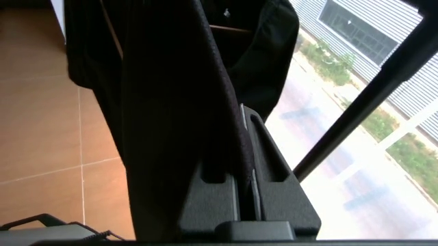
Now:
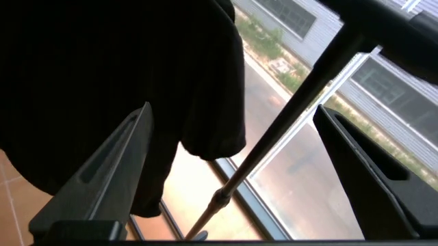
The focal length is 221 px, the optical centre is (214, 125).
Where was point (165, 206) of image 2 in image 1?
hidden
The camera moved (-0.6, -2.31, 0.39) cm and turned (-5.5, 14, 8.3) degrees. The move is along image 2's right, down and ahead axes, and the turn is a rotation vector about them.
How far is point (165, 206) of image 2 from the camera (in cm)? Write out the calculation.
Same point in image 1: hidden, so can't triangulate
Depth by eye: about 113.6 cm
